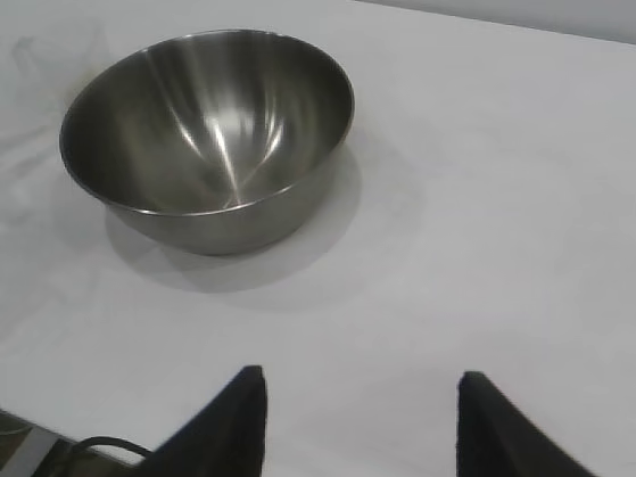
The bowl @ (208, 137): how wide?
About 0.152 metres across.
